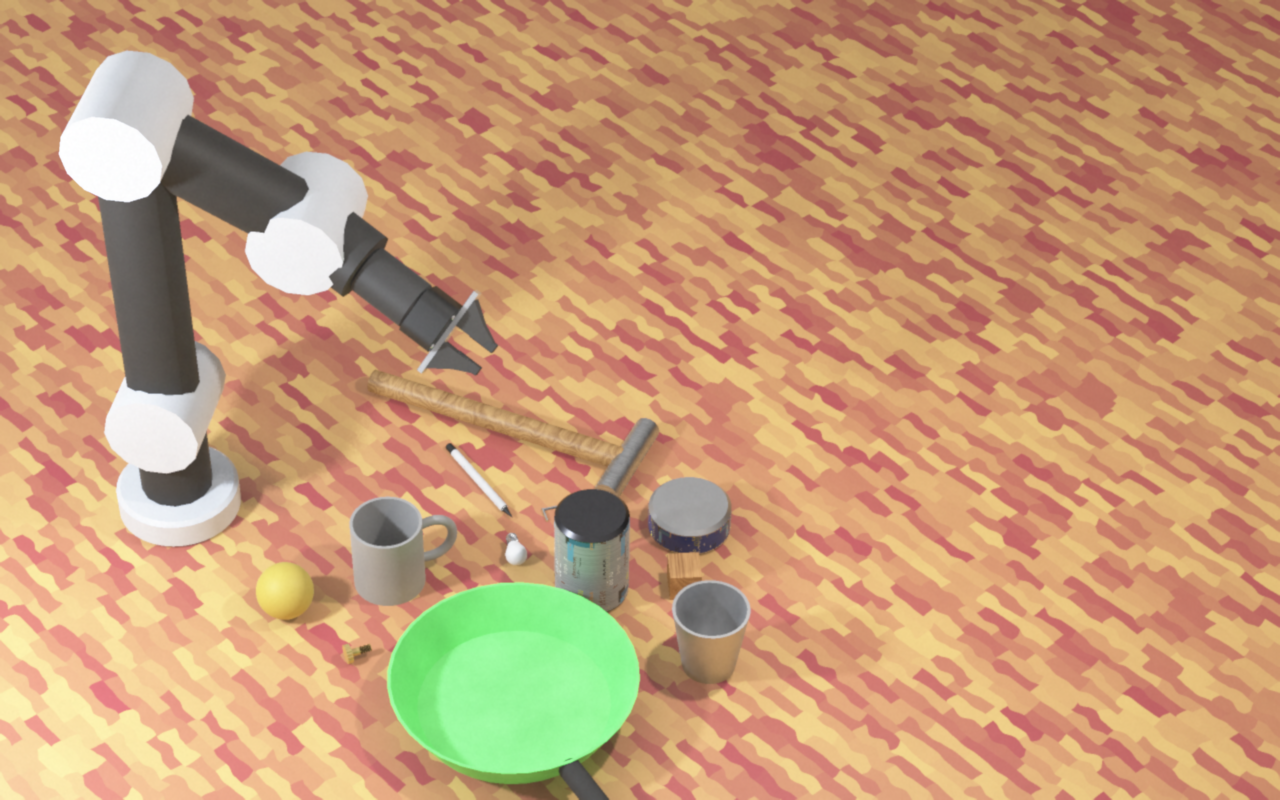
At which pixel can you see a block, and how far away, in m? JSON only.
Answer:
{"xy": [682, 571], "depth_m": 2.685}

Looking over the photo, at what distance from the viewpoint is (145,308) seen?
2.554 meters

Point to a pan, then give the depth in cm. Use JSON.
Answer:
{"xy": [515, 683], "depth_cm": 261.1}

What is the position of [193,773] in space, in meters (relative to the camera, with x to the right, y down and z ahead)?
(-0.419, 0.350, 2.529)

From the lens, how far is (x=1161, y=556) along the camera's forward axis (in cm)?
275.4

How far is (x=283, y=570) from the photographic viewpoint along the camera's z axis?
264.4 centimetres

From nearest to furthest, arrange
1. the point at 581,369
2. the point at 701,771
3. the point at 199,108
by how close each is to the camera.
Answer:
the point at 701,771 → the point at 581,369 → the point at 199,108

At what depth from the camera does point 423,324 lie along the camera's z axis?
100.66 inches

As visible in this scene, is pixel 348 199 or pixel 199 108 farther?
pixel 199 108

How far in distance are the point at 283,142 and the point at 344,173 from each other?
66.8 centimetres

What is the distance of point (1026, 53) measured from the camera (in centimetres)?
339.0

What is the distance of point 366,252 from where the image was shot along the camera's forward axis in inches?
100.49

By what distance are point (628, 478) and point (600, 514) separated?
0.176 metres

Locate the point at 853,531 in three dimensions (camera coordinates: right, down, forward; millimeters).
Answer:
(220, 135, 2773)

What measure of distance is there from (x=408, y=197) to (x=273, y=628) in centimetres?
68.6

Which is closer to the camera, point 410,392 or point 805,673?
point 805,673

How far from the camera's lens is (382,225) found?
312.3cm

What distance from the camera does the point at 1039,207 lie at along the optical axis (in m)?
3.165

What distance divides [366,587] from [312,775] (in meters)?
0.226
